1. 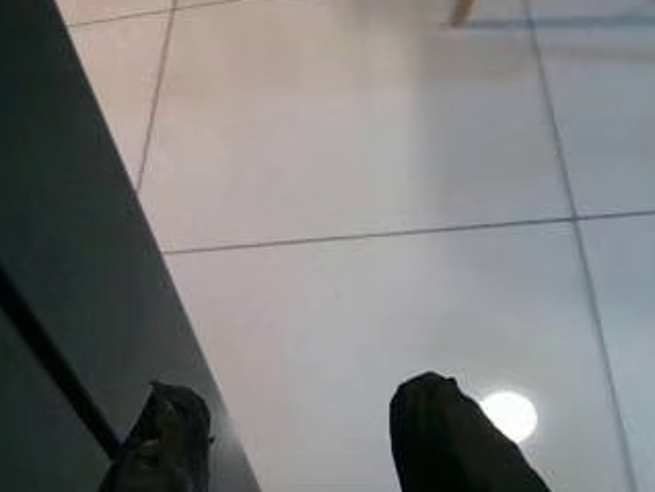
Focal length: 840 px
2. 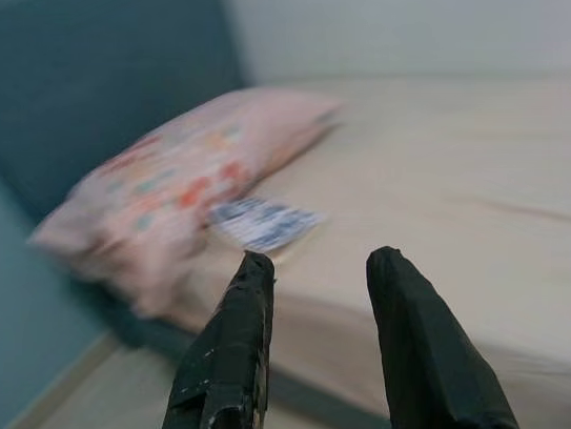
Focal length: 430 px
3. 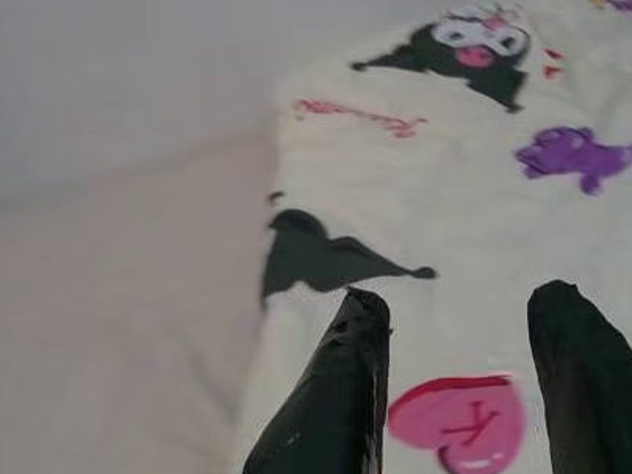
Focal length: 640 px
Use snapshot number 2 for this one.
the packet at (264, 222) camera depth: 72.6 cm.
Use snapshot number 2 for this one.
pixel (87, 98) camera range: 92.0 cm.
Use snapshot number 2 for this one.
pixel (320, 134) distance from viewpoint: 91.9 cm.
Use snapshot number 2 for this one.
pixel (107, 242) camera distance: 72.1 cm.
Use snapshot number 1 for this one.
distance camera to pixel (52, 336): 34.5 cm.
